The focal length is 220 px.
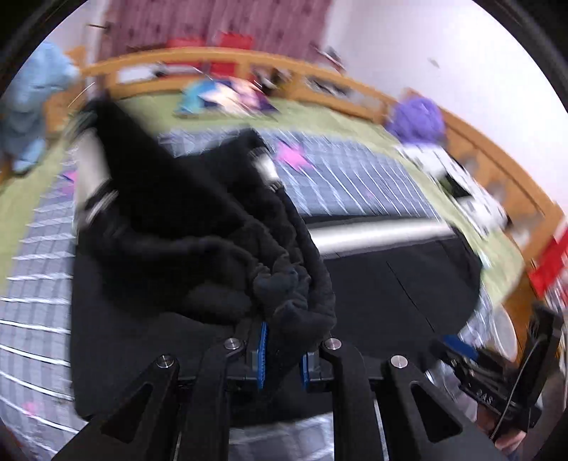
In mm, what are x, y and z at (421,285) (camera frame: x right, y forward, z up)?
(225, 293, -63)

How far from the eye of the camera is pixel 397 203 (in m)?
0.501

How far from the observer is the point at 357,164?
568 mm

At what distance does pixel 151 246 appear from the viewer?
136mm

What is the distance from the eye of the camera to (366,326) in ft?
0.775

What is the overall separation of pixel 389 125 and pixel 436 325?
4.571 ft

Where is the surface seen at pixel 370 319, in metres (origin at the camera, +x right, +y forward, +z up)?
(0.112, 0.244, -0.090)

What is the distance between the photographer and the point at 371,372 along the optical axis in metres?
0.063

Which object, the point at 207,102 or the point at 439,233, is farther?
the point at 207,102

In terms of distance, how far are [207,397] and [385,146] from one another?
1176 mm

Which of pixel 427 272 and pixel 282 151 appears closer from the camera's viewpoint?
pixel 427 272

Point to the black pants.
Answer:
(213, 227)

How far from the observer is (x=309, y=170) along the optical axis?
490mm

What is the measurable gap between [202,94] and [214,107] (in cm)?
7.7

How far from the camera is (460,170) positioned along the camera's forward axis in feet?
2.855

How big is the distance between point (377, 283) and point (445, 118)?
1.370 meters

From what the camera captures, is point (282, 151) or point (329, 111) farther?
point (329, 111)

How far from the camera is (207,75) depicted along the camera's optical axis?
1.289 meters
